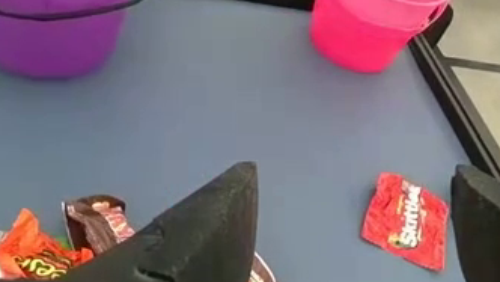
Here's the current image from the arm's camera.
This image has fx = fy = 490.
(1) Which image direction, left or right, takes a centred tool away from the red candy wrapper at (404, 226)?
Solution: left
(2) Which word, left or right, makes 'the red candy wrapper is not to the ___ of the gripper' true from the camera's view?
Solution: left
